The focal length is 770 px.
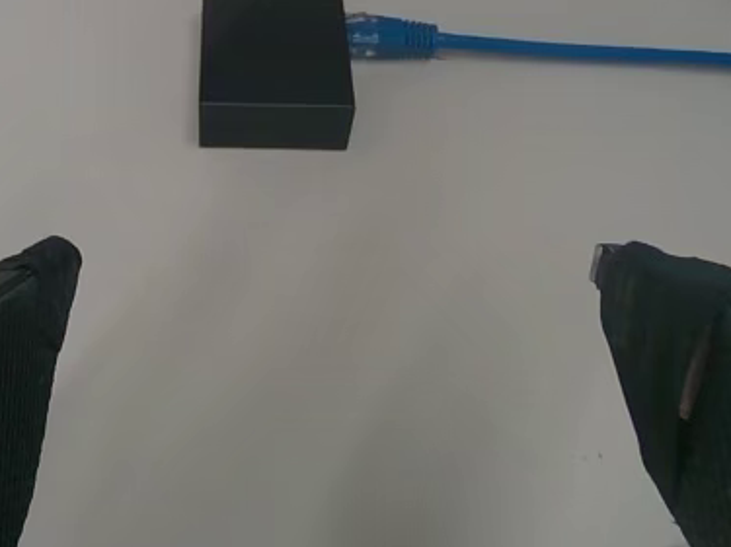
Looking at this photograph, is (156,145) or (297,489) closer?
(297,489)

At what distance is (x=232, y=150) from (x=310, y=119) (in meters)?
0.025

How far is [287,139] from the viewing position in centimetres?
21.7

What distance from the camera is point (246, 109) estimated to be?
206mm

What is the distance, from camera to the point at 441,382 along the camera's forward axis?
0.183 metres

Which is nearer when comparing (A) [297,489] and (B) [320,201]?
(A) [297,489]

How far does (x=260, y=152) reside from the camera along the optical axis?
21.8 cm

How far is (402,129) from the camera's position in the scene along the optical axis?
0.230m

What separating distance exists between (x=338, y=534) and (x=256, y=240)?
0.253ft

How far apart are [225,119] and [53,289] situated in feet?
0.411

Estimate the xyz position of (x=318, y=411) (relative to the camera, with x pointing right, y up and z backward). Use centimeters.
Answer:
(-1.1, -3.1, -17.8)

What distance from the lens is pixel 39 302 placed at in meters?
0.085

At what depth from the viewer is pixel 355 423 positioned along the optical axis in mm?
178

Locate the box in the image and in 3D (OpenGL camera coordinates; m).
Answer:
(271, 61), at (-0.026, 0.060, -0.213)

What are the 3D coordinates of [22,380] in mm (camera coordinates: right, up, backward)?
(-37, -12, -80)

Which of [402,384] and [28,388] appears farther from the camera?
[402,384]

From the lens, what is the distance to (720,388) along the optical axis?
7.8cm

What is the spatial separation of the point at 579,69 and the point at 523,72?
2.0 centimetres
